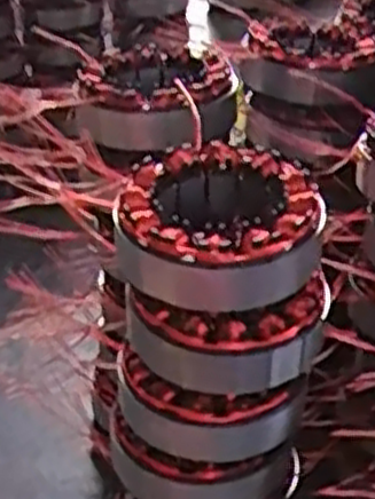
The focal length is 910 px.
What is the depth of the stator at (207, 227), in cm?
38.8
